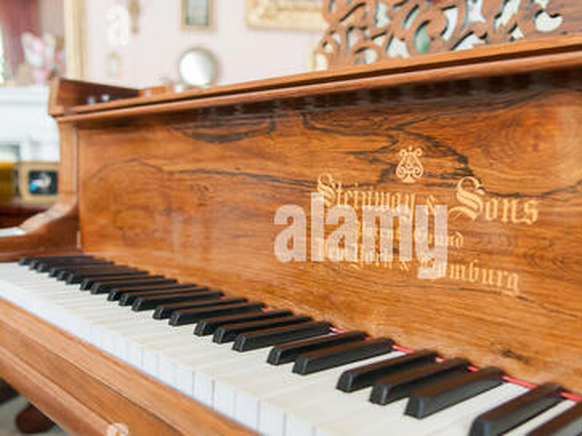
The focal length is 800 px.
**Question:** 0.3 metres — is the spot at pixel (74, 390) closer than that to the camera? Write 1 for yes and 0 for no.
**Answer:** 0

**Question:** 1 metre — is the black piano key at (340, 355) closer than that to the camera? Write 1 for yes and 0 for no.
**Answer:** 1

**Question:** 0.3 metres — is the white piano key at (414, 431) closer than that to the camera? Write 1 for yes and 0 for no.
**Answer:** 0

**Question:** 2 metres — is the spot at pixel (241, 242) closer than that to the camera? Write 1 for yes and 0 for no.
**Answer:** 1

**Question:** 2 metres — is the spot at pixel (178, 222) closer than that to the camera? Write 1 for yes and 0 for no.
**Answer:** 1

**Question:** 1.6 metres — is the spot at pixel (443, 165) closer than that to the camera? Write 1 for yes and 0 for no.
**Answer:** 1

